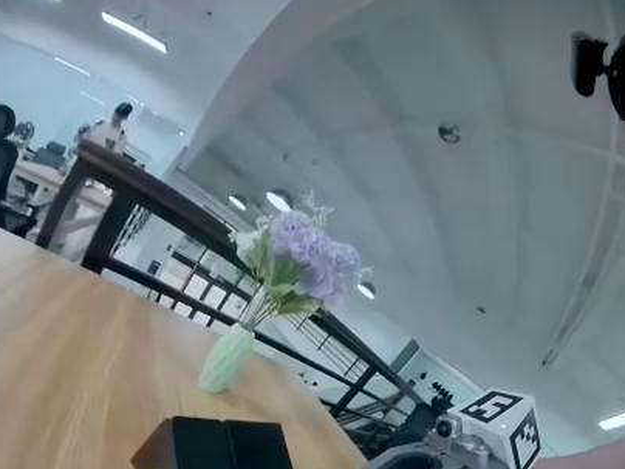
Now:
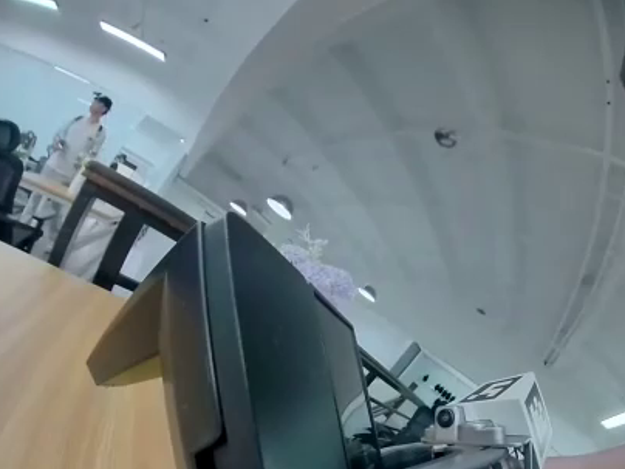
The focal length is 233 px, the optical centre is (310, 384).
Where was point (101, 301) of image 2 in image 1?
[87, 283]
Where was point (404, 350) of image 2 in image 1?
[403, 347]
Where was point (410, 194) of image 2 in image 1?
[412, 190]
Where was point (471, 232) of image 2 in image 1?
[472, 230]
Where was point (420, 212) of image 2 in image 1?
[421, 208]
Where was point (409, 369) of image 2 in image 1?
[407, 365]
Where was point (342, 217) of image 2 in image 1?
[343, 212]
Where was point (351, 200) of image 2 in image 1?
[352, 195]
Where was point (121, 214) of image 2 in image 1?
[111, 193]
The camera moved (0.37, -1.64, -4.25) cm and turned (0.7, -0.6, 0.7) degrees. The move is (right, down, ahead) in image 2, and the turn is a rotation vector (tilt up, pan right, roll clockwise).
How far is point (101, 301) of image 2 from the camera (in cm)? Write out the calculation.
In image 1: (87, 283)
Lens distortion: too large to triangulate
Estimated depth ~ 40.6 cm
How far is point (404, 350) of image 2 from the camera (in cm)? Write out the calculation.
In image 1: (403, 347)
Lens distortion: small
Corrected for the turn = (403, 347) rotated by (-0.7, 0.6, -0.7) degrees = (405, 349)
Shift in x = 405 - 404 = 1 px, too small to triangulate
Estimated depth ~ 673.5 cm
